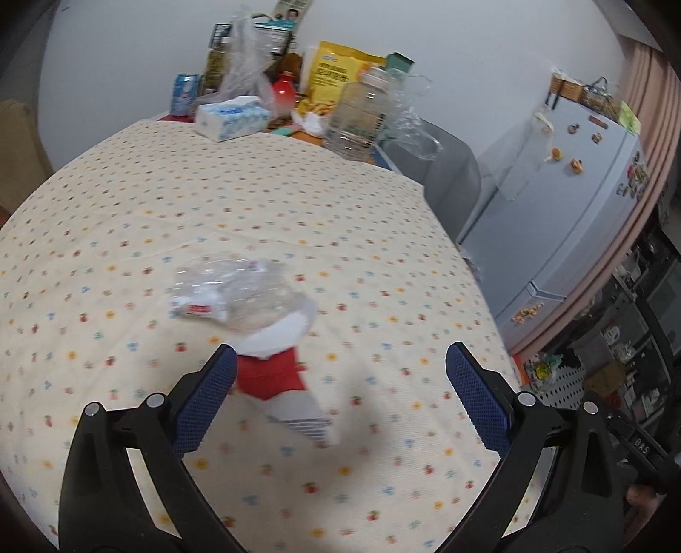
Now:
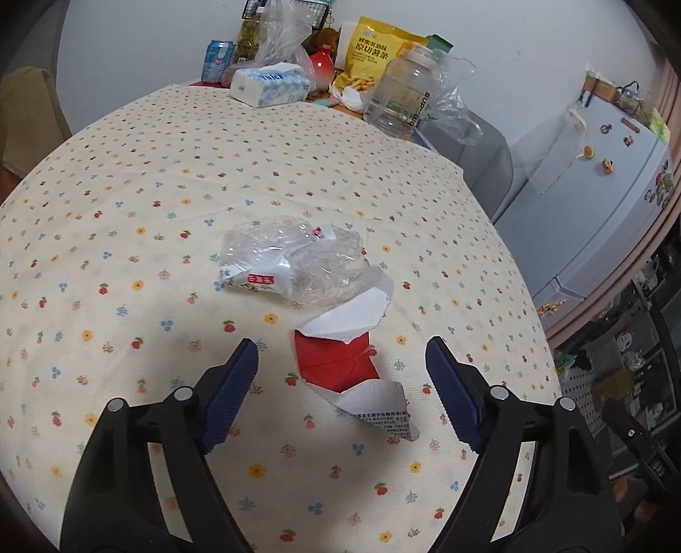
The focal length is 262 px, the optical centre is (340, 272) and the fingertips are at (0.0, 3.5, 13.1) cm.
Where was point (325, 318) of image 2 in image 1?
[253, 339]
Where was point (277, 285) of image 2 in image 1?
[213, 313]
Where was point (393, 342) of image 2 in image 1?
[323, 359]
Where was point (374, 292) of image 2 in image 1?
[295, 316]
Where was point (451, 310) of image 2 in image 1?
[389, 327]
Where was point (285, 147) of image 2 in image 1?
[239, 182]
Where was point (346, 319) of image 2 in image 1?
[269, 340]
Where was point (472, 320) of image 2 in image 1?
[412, 335]
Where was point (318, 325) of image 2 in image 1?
[247, 345]
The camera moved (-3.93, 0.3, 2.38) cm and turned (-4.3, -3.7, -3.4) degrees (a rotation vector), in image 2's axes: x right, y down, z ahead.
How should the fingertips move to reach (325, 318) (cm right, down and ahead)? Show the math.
Match in image 1: (253, 339)
Lens distortion: too large to triangulate
Estimated depth ≈ 13.8 cm
Right of the camera = (x − centre x) × depth / focal length = (325 − 340) × 13.8 / 262 = -0.8 cm
Down from the camera = (y − centre y) × depth / focal length = (318 − 272) × 13.8 / 262 = 2.4 cm
Offset = (right, down, depth) − fingertips = (-0.8, 2.4, 13.8) − (0.0, 3.5, 13.1) = (-0.8, -1.1, 0.7) cm
Would the fingertips close on that exact spot? maybe
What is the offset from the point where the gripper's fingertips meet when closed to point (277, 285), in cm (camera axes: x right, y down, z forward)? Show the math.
Match in image 1: (213, 313)
Lens distortion: too large to triangulate
Estimated depth ≈ 13.6 cm
Right of the camera = (x − centre x) × depth / focal length = (277 − 340) × 13.6 / 262 = -3.3 cm
Down from the camera = (y − centre y) × depth / focal length = (285 − 272) × 13.6 / 262 = 0.7 cm
Offset = (right, down, depth) − fingertips = (-3.3, 0.7, 13.6) − (0.0, 3.5, 13.1) = (-3.3, -2.8, 0.5) cm
Would the fingertips close on that exact spot? no
